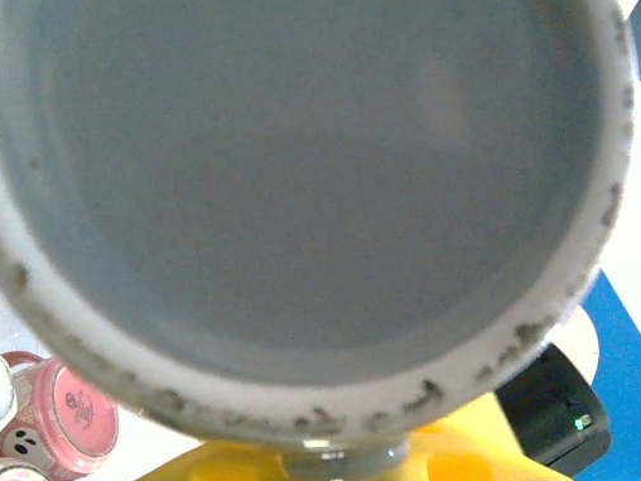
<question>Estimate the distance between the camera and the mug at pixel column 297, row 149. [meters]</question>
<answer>~0.064 m.</answer>
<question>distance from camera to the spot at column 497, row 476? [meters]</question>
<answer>~0.064 m.</answer>
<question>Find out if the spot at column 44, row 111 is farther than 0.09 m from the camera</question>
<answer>No.</answer>
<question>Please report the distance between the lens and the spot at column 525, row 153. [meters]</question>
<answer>~0.062 m.</answer>
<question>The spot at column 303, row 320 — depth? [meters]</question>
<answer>~0.062 m.</answer>
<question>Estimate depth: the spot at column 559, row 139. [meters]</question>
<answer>~0.062 m.</answer>
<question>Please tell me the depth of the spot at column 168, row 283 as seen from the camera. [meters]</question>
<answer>~0.063 m.</answer>
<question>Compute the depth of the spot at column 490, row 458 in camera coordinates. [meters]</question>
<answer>~0.068 m.</answer>
